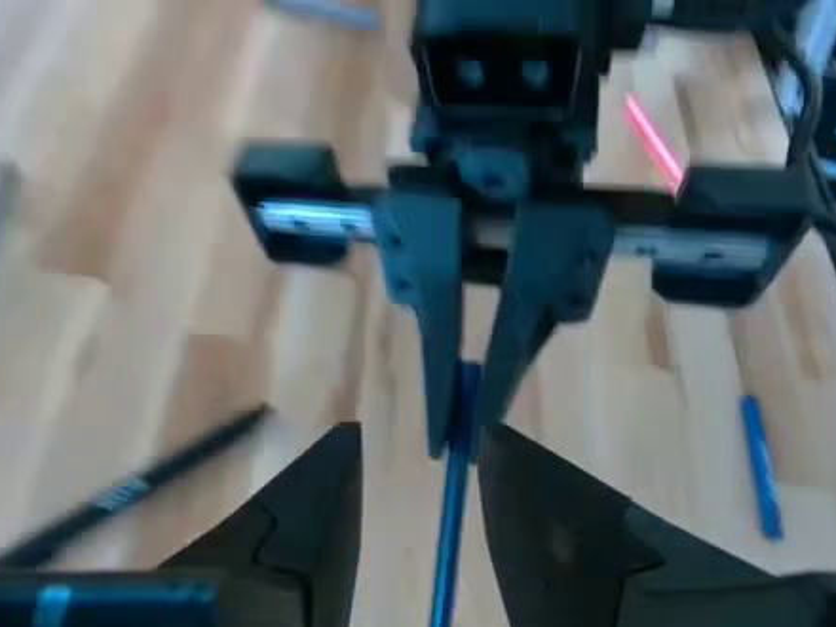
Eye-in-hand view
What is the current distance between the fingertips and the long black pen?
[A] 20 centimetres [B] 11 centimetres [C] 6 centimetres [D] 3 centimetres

[A]

